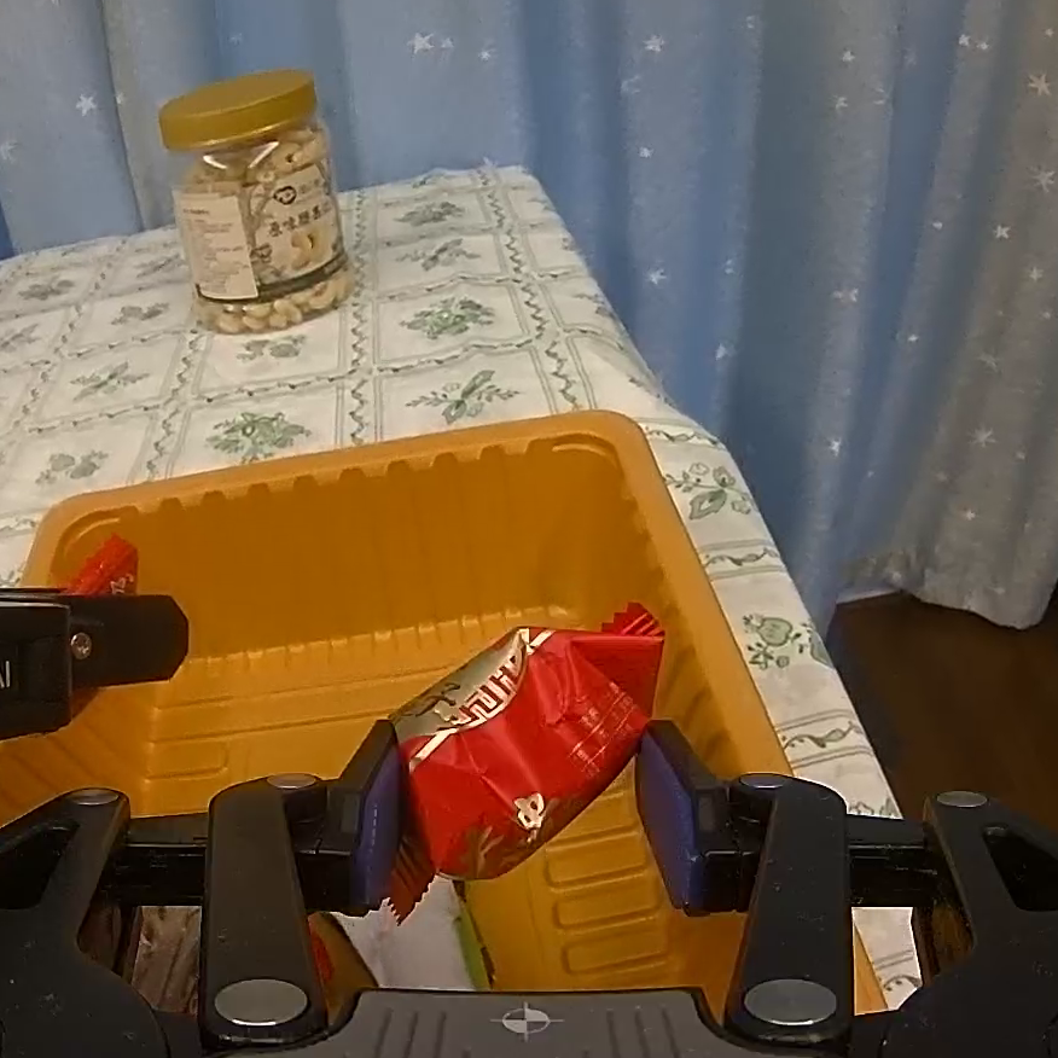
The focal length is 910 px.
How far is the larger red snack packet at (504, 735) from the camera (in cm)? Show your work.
Real span ≈ 3.0 cm
Edges: (459, 669), (567, 826)
Span in the image = sqrt((567 - 459)^2 + (826 - 669)^2) = 191 px
Distance = focal length * real span / span in the image = 910 * 3.0 / 191 = 14.3 cm
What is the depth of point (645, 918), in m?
0.24
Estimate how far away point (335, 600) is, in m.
0.32
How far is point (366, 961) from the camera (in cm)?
20.4
